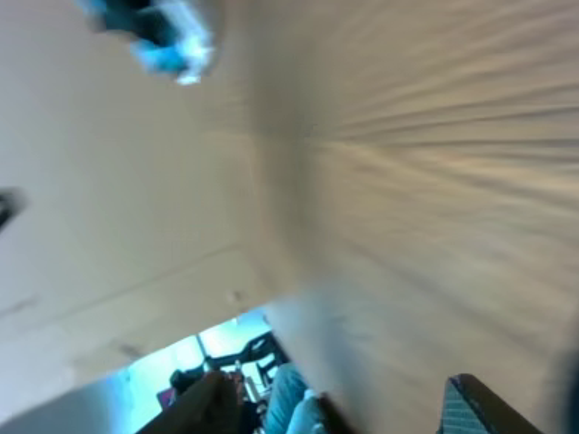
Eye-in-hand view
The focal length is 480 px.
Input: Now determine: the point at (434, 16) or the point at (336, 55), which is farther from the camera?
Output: The point at (336, 55)
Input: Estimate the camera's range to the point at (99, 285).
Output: 96.0 cm
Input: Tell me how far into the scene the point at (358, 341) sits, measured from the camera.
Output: 39.1 cm
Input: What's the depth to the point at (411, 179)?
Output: 22.1 cm
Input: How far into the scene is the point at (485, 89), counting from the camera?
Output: 15.4 cm
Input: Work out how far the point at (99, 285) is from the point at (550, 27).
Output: 96.0 cm
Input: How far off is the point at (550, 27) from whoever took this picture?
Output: 12.2 cm
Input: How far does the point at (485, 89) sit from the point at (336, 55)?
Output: 11.5 cm
